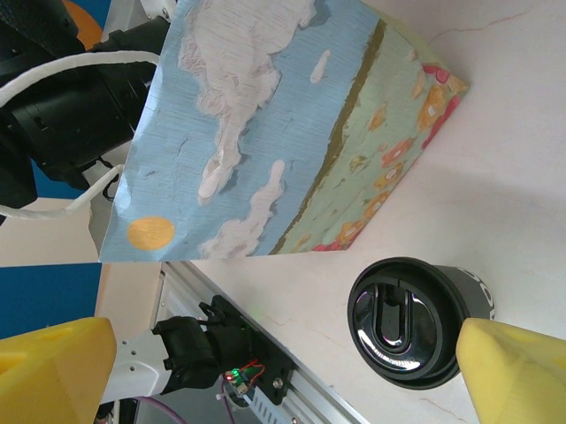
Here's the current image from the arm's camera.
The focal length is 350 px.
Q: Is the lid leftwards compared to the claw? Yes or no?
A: no
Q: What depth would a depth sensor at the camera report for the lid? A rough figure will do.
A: 9 inches
